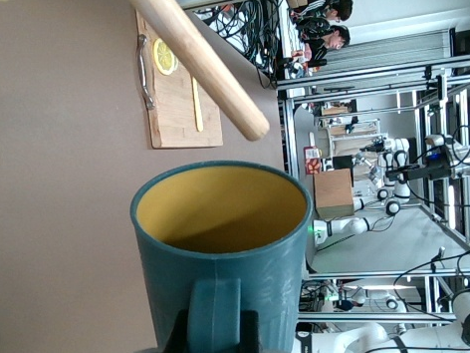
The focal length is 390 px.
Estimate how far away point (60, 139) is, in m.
0.42
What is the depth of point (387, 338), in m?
1.21
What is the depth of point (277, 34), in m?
1.66
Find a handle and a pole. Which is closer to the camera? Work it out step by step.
Handle: pixel (215, 327), depth ~ 12.8 cm
Pole: pixel (174, 31), depth ~ 10.8 cm
Comparison: 10.8 < 12.8
Answer: pole
